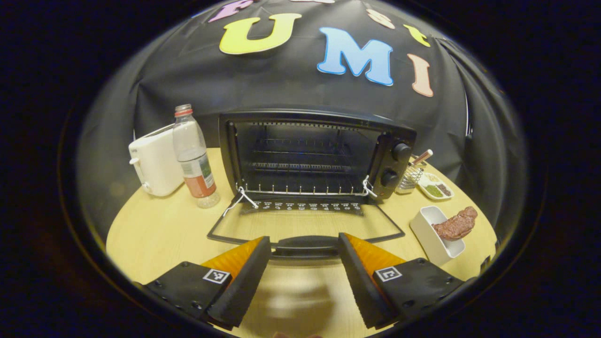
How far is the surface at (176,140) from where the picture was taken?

Around 7.1in

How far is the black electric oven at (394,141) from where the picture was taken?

Around 8.6in

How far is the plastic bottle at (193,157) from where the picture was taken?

Around 8.1in

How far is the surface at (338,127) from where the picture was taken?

Around 8.3in

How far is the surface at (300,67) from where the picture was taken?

Around 16.7in

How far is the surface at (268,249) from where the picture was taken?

Around 5.1in

